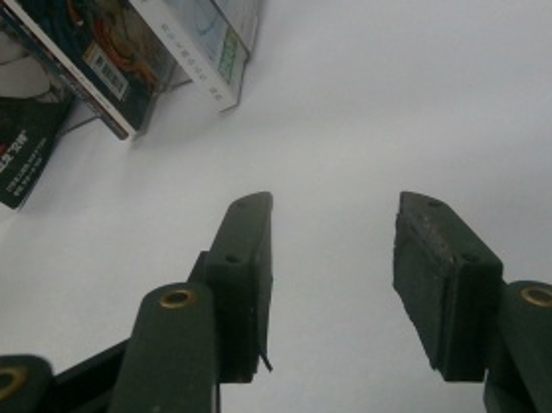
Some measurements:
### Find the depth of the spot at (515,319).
The estimated depth of the spot at (515,319) from the camera is 6.3 cm.

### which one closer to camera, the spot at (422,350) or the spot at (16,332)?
Between the spot at (422,350) and the spot at (16,332), the one more in the foreground is the spot at (422,350).

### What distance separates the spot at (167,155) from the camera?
From the viewpoint of this photo, the spot at (167,155) is 30.7 cm away.

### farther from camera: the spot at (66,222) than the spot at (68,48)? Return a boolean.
True

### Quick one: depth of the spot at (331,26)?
Looking through the camera, the spot at (331,26) is about 29.0 cm away.

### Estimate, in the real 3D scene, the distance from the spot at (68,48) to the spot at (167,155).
Going straight from the spot at (68,48) to the spot at (167,155) covers 9.1 cm.

